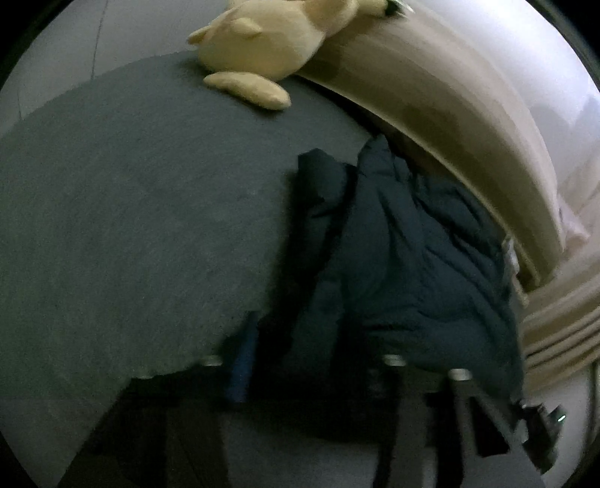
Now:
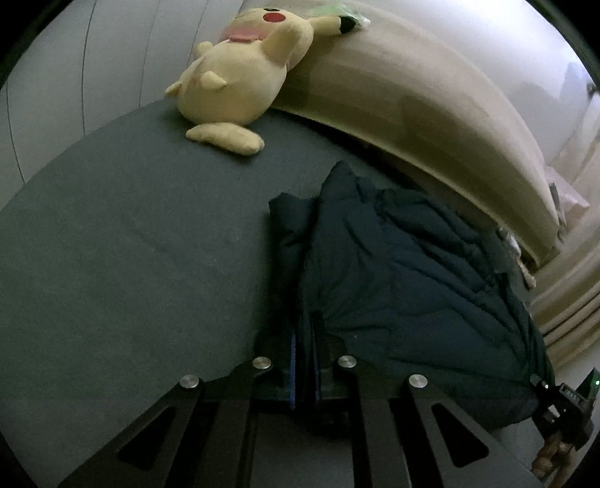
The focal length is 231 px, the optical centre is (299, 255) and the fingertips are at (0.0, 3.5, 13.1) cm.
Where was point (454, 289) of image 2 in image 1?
[480, 290]
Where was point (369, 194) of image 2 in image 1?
[402, 175]
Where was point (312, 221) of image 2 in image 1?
[347, 190]
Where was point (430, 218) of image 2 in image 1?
[461, 211]
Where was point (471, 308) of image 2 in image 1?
[491, 311]
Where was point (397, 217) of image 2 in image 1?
[429, 205]
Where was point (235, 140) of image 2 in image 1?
[261, 90]
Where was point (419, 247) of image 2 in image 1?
[450, 240]
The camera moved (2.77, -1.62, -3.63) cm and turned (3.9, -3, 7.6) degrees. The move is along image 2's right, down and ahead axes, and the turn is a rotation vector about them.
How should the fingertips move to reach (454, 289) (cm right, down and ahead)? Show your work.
Match in image 1: (480, 290)
Lens distortion: too large to triangulate
Depth by eye ≈ 21.8 cm
Right of the camera ≈ 17.5 cm
Down from the camera ≈ 3.9 cm
From the fingertips = (right, down, depth) - fingertips = (17.5, 3.9, 21.8) - (0.0, 3.5, 13.1) = (17.5, 0.4, 8.7) cm
Between the fingers? no
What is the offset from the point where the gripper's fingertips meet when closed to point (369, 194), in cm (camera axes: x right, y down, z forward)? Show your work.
Match in image 1: (402, 175)
Lens distortion: too large to triangulate
Depth by eye ≈ 27.1 cm
Right of the camera ≈ 8.6 cm
Down from the camera ≈ -7.6 cm
From the fingertips = (right, down, depth) - fingertips = (8.6, -7.6, 27.1) - (0.0, 3.5, 13.1) = (8.6, -11.1, 14.0) cm
Between the fingers? no
